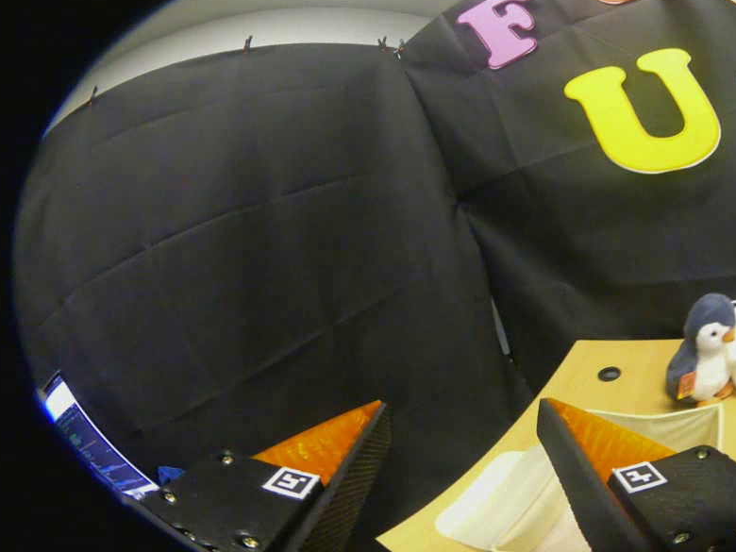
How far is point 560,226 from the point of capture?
2.208 feet

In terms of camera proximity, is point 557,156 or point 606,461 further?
point 557,156

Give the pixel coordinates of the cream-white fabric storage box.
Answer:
[528, 508]

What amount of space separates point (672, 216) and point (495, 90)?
1.943 ft

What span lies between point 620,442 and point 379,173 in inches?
32.62

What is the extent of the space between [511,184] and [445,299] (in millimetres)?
424

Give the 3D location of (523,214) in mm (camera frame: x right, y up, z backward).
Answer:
(417, 201, -760)

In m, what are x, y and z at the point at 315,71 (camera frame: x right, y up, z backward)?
(-0.217, 0.676, -0.717)

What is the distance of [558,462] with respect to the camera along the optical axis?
0.284 ft

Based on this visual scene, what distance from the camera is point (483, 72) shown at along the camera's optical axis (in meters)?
0.654

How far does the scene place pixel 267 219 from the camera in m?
0.683

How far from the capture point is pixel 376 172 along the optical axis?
79.4 cm

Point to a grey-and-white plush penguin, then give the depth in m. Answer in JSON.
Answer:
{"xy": [705, 347], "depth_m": 0.237}

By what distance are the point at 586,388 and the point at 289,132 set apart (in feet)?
3.257

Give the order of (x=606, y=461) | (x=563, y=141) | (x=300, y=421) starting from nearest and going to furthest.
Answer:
(x=606, y=461)
(x=563, y=141)
(x=300, y=421)

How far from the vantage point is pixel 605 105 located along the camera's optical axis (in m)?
0.421

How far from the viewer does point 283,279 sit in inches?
27.28

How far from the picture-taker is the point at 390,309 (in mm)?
803
